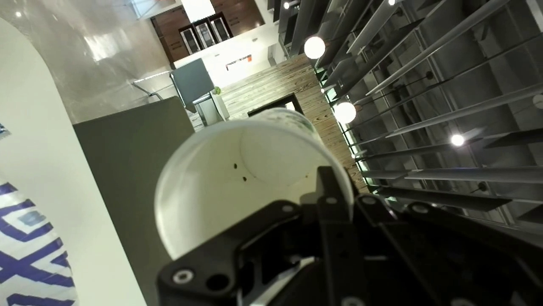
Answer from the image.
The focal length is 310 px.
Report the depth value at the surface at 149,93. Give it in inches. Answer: 148.1 inches
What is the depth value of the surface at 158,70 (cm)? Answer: 494.5 centimetres
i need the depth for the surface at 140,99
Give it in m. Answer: 3.375 metres
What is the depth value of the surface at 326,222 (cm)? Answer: 10.4 centimetres
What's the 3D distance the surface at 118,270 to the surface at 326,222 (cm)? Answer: 27.6 centimetres
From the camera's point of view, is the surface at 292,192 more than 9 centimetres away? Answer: yes
